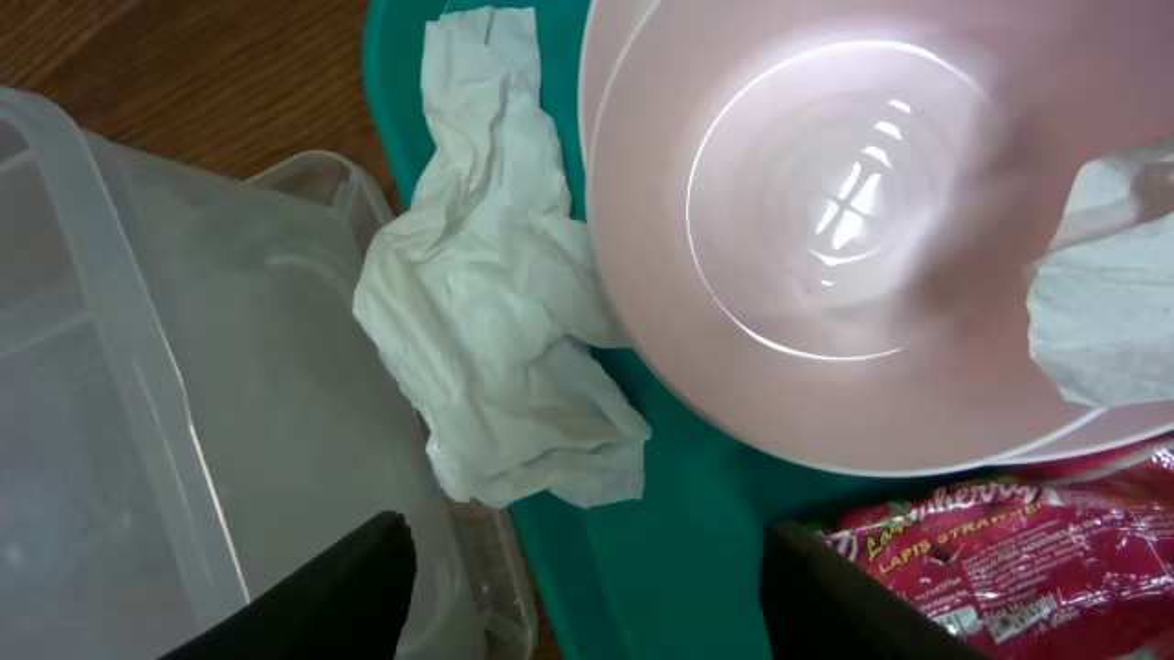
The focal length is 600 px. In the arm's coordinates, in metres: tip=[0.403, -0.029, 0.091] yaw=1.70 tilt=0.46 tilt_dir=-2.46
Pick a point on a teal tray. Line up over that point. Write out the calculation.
Teal tray: at (646, 565)
Going straight down, the gripper lands at: (660, 423)
Error right in the image ≈ -0.004 m
Error up in the image ≈ -0.046 m
Image right, in the arm's axes = (cos(yaw), sin(yaw)) = (cos(1.70), sin(1.70)) = (-0.129, 0.992)
Image up, in the arm's axes = (-sin(yaw), cos(yaw)) = (-0.992, -0.129)
Move = error right * image right + error up * image up = -0.004 * (-0.129, 0.992) + (-0.046) * (-0.992, -0.129) = (0.046, 0.002) m
Goal = tip + move = (0.403, -0.029) + (0.046, 0.002) = (0.449, -0.027) m
Distance to move = sqrt(0.046^2 + 0.002^2) = 0.046 m
Lined up before the move (within 0.02 m)? 0.046 >= 0.02, so no
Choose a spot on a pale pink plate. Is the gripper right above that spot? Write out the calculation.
Pale pink plate: at (846, 143)
Going straight down, the gripper lands at: (660, 423)
Error right in the image ≈ 0.050 m
Error up in the image ≈ 0.081 m
Image right, in the arm's axes = (cos(yaw), sin(yaw)) = (cos(1.70), sin(1.70)) = (-0.129, 0.992)
Image up, in the arm's axes = (-sin(yaw), cos(yaw)) = (-0.992, -0.129)
Move = error right * image right + error up * image up = 0.050 * (-0.129, 0.992) + 0.081 * (-0.992, -0.129) = (-0.087, 0.039) m
Goal = tip + move = (0.403, -0.029) + (-0.087, 0.039) = (0.316, 0.010) m
Distance to move = sqrt((-0.087)^2 + 0.039^2) = 0.095 m
Lined up (within 0.02 m)? 0.095 >= 0.02, so no
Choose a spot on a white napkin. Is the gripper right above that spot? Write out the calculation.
White napkin: at (483, 310)
Going straight down, the gripper lands at: (660, 423)
Error right in the image ≈ -0.045 m
Error up in the image ≈ 0.035 m
Image right, in the arm's axes = (cos(yaw), sin(yaw)) = (cos(1.70), sin(1.70)) = (-0.129, 0.992)
Image up, in the arm's axes = (-sin(yaw), cos(yaw)) = (-0.992, -0.129)
Move = error right * image right + error up * image up = -0.045 * (-0.129, 0.992) + 0.035 * (-0.992, -0.129) = (-0.029, -0.049) m
Goal = tip + move = (0.403, -0.029) + (-0.029, -0.049) = (0.374, -0.078) m
Distance to move = sqrt((-0.029)^2 + (-0.049)^2) = 0.057 m
Lined up (within 0.02 m)? 0.057 >= 0.02, so no
